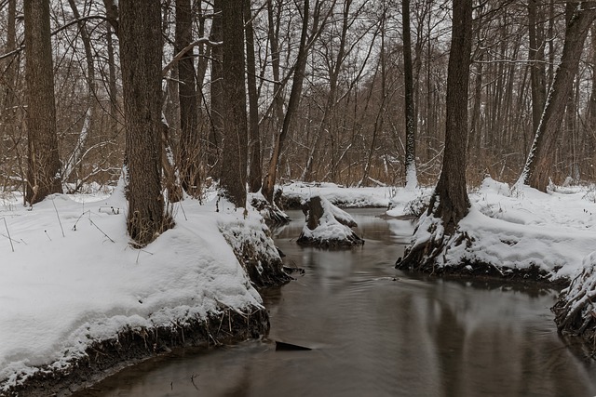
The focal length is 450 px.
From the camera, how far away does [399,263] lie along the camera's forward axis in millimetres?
9352

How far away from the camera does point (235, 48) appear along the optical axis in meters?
8.45

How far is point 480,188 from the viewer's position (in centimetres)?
1451

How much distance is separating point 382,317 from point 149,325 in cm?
335

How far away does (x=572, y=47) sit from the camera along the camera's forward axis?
12164 mm

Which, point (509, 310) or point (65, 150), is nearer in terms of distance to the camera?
point (509, 310)

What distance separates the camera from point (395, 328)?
6023 mm

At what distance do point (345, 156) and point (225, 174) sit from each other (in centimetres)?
2208

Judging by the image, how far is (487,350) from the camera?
5.23m

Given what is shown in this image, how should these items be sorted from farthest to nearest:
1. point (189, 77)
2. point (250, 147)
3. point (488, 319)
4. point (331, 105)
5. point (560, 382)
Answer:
point (331, 105)
point (250, 147)
point (189, 77)
point (488, 319)
point (560, 382)

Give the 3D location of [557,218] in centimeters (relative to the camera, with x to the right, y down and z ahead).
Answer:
(556, 44, 959)

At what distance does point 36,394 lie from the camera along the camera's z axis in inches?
135

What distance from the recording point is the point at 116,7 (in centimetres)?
838

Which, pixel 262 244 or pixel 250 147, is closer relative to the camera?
pixel 262 244

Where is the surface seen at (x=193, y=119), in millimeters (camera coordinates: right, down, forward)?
(-2495, -1885, 10664)

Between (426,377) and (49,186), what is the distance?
6989mm

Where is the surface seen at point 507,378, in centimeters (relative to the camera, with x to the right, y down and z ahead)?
(212, 182, 451)

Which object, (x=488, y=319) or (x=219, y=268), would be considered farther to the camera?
(x=488, y=319)

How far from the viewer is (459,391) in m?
4.25

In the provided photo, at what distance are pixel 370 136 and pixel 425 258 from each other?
878 inches

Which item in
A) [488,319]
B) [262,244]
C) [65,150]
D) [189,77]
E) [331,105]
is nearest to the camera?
[488,319]

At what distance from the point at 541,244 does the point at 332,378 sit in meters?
5.28

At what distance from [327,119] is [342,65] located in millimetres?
6761
